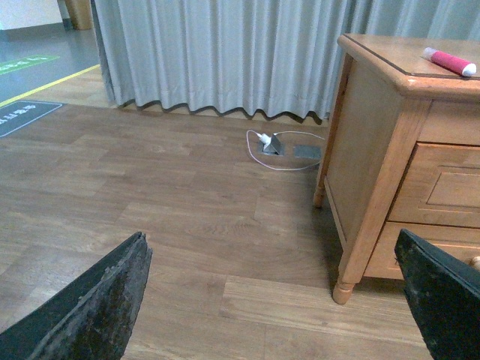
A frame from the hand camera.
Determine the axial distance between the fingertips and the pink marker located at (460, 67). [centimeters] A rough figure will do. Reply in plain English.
The fingertips would come level with the pink marker located at (460, 67) after a forward move of 32 cm.
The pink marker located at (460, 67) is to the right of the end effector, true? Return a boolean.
True
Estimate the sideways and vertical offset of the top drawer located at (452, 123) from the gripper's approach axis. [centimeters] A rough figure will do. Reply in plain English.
To line the gripper up with the top drawer located at (452, 123) in its own frame, it should move 29 cm right and 7 cm down.
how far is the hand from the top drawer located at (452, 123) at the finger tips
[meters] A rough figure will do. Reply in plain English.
The top drawer located at (452, 123) is located 0.44 m from the end effector's fingertips.
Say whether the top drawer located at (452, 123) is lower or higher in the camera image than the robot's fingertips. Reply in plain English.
In the camera image, the top drawer located at (452, 123) appears higher than the robot's fingertips.
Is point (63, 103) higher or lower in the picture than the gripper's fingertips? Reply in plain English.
In the picture, point (63, 103) appears higher than the gripper's fingertips.
